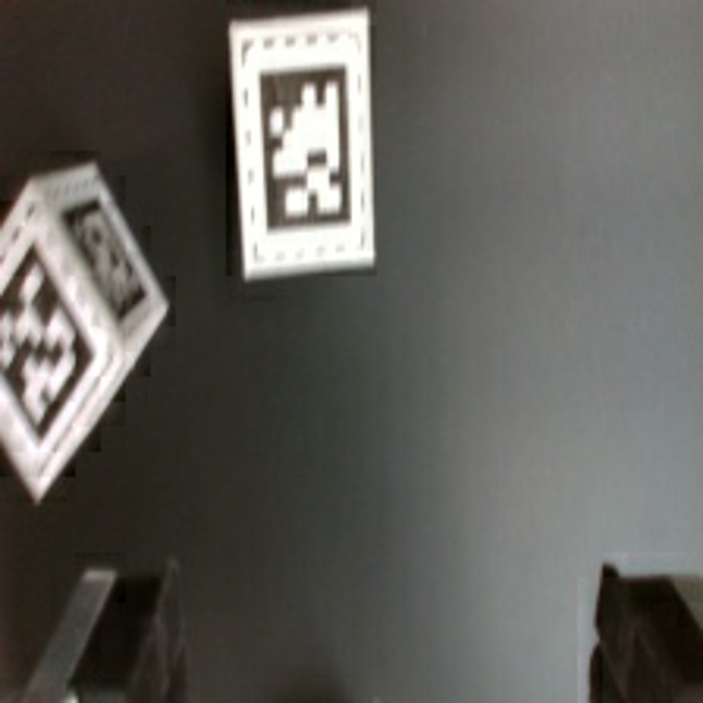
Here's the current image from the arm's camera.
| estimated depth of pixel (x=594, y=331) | 15.2 centimeters |
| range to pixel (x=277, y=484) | 15.6 centimeters |
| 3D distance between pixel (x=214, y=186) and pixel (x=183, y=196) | 0.9 centimeters |
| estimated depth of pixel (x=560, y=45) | 14.1 centimeters |
